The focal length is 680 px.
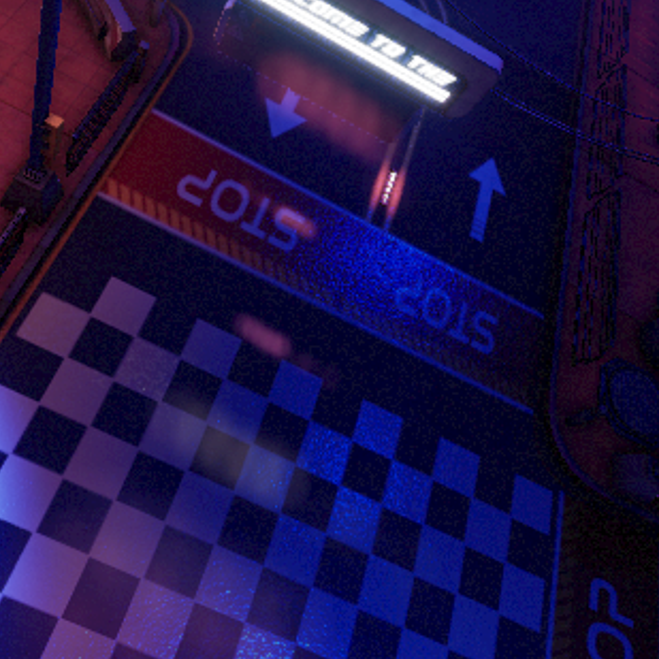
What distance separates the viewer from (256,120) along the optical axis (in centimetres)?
1558

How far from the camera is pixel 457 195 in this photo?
57.0 feet

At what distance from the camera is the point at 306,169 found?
1563 centimetres

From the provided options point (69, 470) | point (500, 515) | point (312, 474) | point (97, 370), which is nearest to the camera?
point (69, 470)

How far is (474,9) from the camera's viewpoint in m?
21.0

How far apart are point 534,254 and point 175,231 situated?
924 cm

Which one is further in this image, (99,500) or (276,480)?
(276,480)

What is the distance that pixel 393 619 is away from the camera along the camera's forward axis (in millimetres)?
12477

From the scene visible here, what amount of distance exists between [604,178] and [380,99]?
13851 millimetres

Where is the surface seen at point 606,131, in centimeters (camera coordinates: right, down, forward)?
(790, -576, 1977)

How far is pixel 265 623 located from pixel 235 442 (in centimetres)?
296

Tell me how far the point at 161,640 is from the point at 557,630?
755 cm

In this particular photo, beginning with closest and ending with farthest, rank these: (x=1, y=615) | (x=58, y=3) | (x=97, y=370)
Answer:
(x=58, y=3) < (x=1, y=615) < (x=97, y=370)

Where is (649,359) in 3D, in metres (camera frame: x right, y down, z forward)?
(7.75, 0.64, 17.42)

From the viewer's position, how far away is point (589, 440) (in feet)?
51.6

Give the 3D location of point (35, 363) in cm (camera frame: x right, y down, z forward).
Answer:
(-506, 56, 1145)

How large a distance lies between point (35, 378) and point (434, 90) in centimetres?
799

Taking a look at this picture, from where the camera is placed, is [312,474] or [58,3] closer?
[58,3]

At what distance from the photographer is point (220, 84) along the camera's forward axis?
51.0 ft

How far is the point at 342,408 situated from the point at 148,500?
414 cm

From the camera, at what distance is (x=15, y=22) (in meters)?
13.6

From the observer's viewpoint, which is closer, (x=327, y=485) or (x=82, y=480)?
(x=82, y=480)

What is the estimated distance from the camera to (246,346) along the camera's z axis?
1326 centimetres
